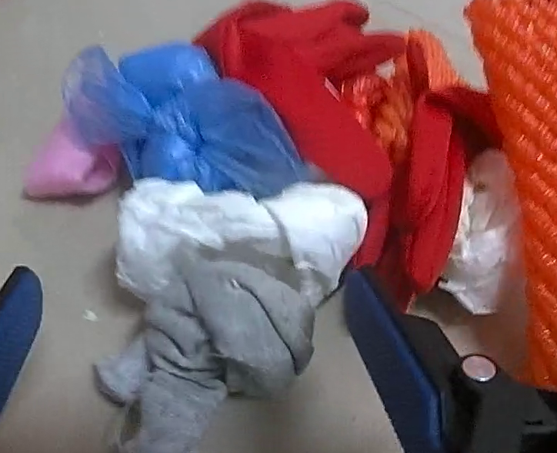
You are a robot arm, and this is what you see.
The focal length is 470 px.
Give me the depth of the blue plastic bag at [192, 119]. 0.170 m
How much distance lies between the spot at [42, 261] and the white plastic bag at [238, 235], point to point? 0.103 m
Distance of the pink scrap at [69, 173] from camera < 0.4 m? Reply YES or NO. YES
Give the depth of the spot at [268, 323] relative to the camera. 0.131 m
